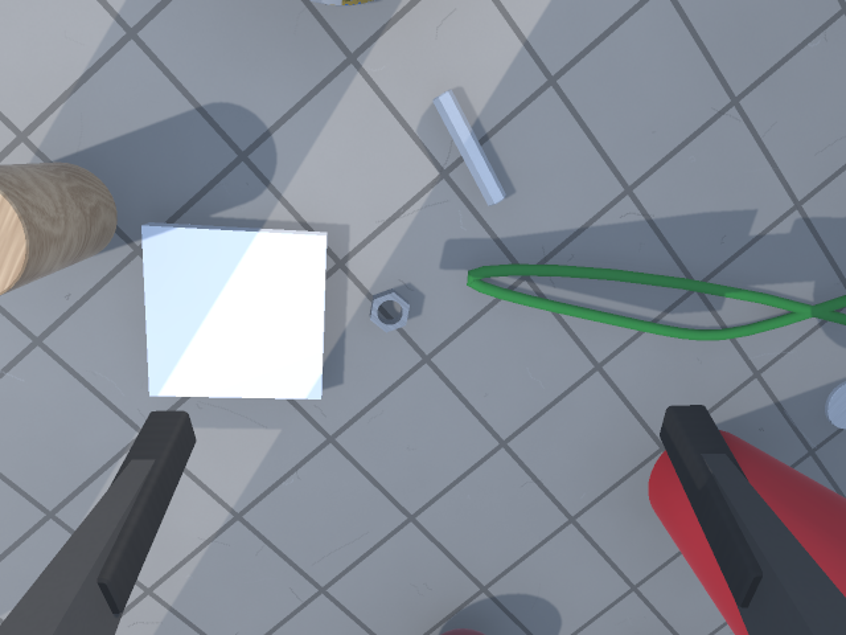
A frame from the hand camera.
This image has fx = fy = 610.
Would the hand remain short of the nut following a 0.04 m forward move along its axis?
yes
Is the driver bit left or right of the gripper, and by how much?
0.015 m to the right
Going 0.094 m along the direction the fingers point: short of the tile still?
no
